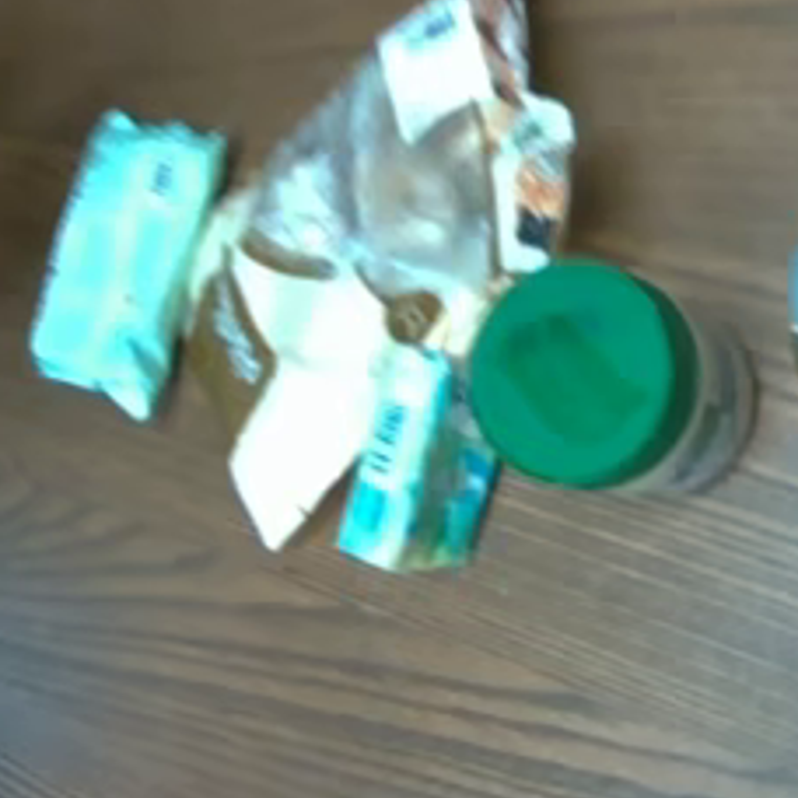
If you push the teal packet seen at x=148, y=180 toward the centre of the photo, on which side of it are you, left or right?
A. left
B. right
A. left
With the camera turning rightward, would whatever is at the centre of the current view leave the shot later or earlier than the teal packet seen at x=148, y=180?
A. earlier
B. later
B. later
